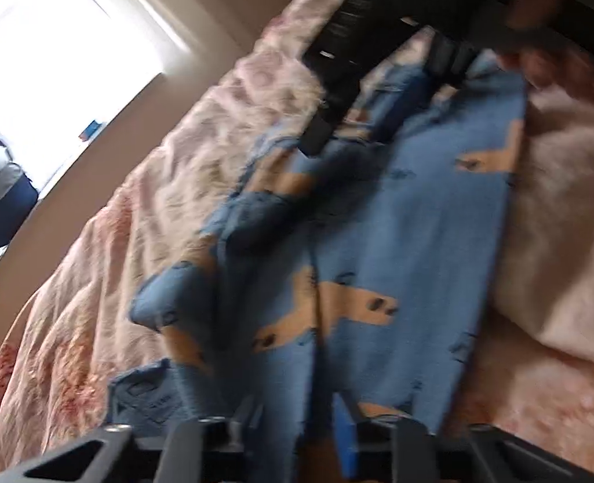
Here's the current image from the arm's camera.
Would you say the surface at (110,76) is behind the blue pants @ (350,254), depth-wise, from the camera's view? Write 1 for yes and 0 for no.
1

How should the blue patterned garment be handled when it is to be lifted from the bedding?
It should be grasped firmly by an edge and lifted slowly so that the bedding beneath is not pinched along with it.

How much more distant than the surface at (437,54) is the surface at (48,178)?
Roughly 1.511 m

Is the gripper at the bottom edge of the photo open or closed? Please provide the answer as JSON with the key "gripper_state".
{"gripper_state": "open"}

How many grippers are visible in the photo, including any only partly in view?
There are two grippers visible.

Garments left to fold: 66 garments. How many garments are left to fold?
There are 66 garments left to fold.

